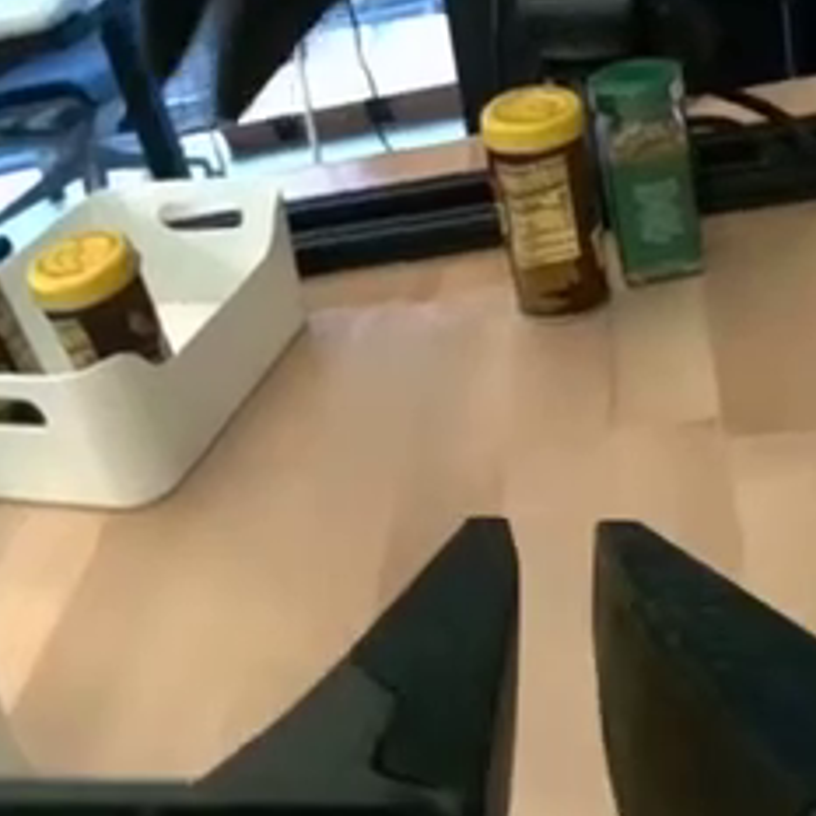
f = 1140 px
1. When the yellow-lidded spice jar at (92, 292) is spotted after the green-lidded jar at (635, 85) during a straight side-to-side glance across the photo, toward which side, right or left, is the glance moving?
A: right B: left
B: left
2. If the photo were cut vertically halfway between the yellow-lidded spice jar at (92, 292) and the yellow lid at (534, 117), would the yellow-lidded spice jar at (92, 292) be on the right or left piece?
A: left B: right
A: left
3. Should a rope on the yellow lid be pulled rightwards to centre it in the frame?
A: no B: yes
A: no
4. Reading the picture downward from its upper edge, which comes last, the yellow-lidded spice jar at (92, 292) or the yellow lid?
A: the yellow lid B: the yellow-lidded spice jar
B: the yellow-lidded spice jar
